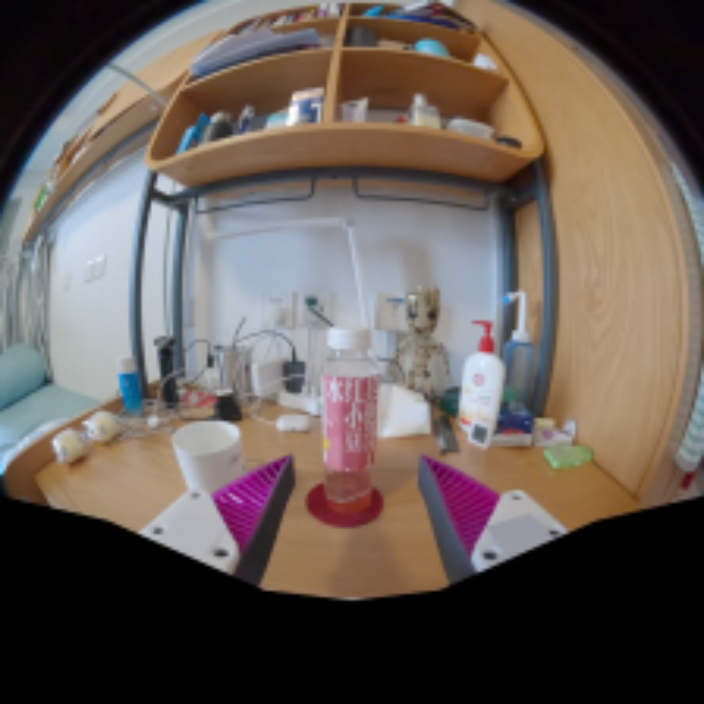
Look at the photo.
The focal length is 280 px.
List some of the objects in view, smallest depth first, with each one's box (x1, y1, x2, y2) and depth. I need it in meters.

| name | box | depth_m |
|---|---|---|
| pink labeled bottle | [321, 327, 380, 515] | 0.226 |
| white mug | [173, 421, 245, 493] | 0.260 |
| red round coaster | [308, 484, 383, 528] | 0.264 |
| green plastic packet | [544, 446, 594, 468] | 0.294 |
| blue spray can | [116, 358, 141, 415] | 0.386 |
| white pump bottle | [459, 321, 506, 449] | 0.412 |
| white tissue pack | [377, 383, 431, 437] | 0.435 |
| groot figurine | [393, 286, 449, 399] | 0.473 |
| white power adapter | [251, 358, 283, 399] | 0.531 |
| blue pump bottle | [503, 292, 534, 412] | 0.546 |

